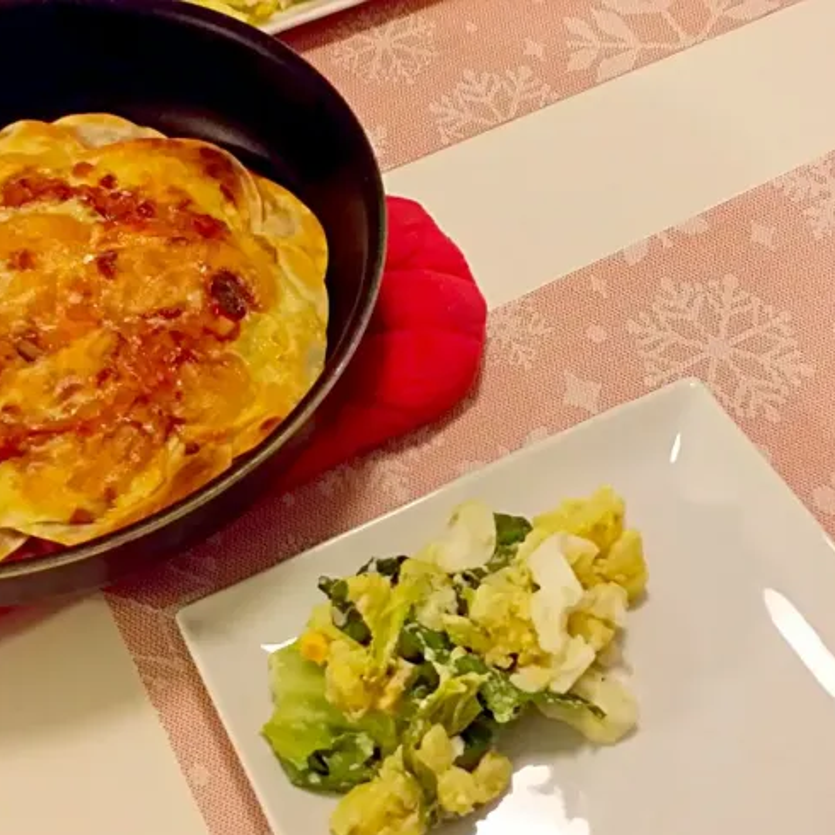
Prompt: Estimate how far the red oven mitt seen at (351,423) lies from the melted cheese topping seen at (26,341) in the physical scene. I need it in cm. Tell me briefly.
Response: 13.0cm

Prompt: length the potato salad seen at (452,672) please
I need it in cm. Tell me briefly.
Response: I make the potato salad seen at (452,672) about 14.7cm.

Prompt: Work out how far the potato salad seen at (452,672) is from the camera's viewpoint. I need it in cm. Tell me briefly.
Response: Close to 63.3cm.

